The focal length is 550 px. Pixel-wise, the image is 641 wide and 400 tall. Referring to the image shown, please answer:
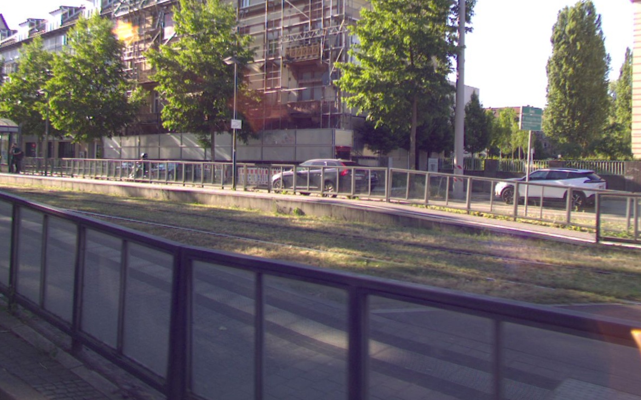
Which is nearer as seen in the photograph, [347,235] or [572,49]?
[347,235]

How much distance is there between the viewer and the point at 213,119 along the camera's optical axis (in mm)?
36002

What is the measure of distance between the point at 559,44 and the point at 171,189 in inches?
2768

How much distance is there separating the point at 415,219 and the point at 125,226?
6.02 metres

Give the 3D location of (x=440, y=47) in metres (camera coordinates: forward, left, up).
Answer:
(23.83, -5.32, 6.57)

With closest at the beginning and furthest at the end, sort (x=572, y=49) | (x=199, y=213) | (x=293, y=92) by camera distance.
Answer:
(x=199, y=213) → (x=293, y=92) → (x=572, y=49)

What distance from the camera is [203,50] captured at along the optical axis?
35.9m

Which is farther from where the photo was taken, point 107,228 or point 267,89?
point 267,89

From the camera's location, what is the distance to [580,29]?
75.4 m

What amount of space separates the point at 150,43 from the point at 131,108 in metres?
6.18

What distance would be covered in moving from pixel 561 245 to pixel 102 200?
1417 cm

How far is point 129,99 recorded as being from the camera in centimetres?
5104

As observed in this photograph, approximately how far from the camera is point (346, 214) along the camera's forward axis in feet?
43.5

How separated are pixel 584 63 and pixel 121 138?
201ft

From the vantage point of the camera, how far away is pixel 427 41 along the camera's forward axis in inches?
958

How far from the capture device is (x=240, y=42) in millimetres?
37630

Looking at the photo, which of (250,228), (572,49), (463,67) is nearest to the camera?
(250,228)

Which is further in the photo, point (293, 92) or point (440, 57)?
point (293, 92)

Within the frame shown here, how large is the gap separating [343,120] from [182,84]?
10471 millimetres

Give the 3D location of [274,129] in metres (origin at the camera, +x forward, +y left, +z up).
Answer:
(38.60, 3.31, 4.90)

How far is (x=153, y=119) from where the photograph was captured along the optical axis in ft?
153

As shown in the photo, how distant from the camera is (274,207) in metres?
14.8

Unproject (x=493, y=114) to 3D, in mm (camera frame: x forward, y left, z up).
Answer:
(47454, -15108, 7313)
